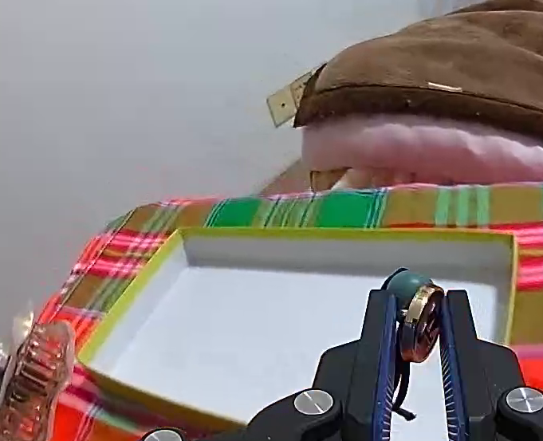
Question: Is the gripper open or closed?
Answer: Partly closed, around an object.

Question: Out of the surface at (390, 330) and the surface at (127, 297), which is closer in?
Answer: surface at (390, 330)

Question: Distance between the teal bead at (407, 284) and the surface at (390, 330) please
In cm, please. Leave out the unit.
Answer: 2.5

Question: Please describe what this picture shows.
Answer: A black gripper holds a small teal and gold-coloured object with a dark cord above a white, shallow box with a yellow-green rim, which rests on a colourful plaid cloth with a clear claw-like hair clip to the left and brown and pink soft items stacked behind.

Question: Work out how far the surface at (482, 384) is from the camera's viewpoint. In cm, please. Leave out the unit.
Answer: 7.7

Question: Can you tell how far the teal bead at (407, 284) is from the camera (cm)? Leave out the unit.
Answer: 12.2

